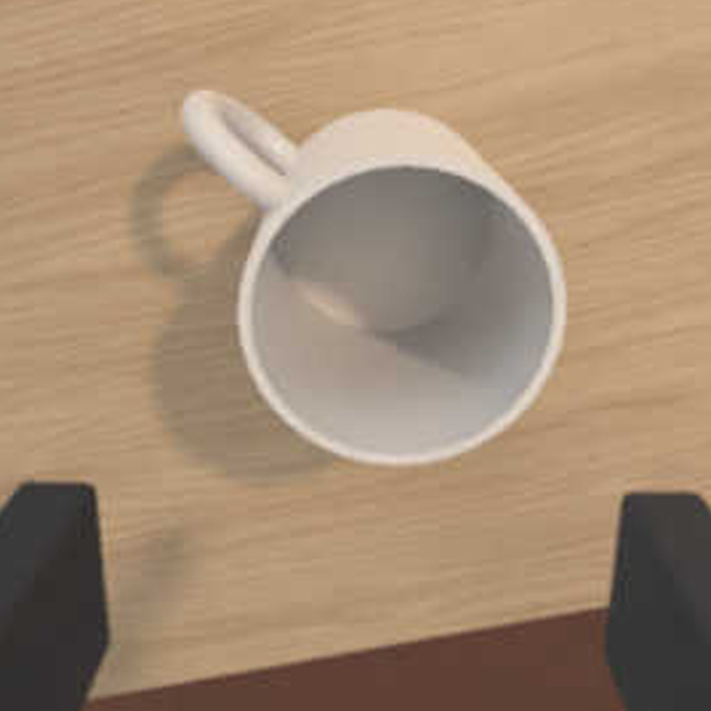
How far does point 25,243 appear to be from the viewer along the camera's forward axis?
33.5cm

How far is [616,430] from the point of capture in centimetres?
36.5

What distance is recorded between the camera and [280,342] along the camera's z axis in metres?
0.274

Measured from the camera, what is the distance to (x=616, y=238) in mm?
338

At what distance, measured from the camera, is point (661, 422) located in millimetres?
364

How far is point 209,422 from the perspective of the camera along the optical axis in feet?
1.187
